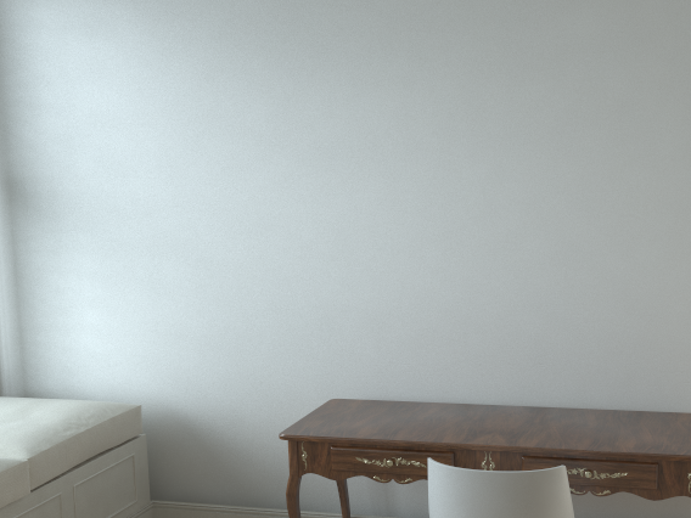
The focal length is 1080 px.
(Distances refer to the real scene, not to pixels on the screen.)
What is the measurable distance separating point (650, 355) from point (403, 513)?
1.15 m

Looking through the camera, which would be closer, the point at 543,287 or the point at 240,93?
the point at 543,287

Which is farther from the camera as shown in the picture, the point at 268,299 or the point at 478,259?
the point at 268,299

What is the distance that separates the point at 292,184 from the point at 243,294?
487 millimetres

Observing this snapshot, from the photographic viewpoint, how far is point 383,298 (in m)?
4.12

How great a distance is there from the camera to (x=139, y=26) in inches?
170

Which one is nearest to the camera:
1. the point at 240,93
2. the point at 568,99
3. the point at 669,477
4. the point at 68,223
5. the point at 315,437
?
the point at 669,477

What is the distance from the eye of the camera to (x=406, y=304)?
13.4 ft

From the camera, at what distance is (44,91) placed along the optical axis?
450 cm

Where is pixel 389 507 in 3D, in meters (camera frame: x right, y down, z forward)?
(0.17, 0.98, 4.20)

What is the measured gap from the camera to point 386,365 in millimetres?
4141

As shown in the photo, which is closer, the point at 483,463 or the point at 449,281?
the point at 483,463

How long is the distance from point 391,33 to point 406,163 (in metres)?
0.48

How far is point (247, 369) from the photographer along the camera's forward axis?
4.34m

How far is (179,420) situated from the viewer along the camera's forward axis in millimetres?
4458

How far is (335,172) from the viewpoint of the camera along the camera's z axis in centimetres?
413

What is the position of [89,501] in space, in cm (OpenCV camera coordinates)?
(-94, 90, 401)

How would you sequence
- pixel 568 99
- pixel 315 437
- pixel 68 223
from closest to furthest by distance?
1. pixel 315 437
2. pixel 568 99
3. pixel 68 223

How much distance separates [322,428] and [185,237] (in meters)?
1.11

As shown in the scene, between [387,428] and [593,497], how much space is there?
0.89m

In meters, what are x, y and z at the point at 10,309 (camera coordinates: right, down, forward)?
(-1.42, 0.22, 4.67)

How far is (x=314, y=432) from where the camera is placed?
11.9 feet

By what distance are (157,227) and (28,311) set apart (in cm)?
72
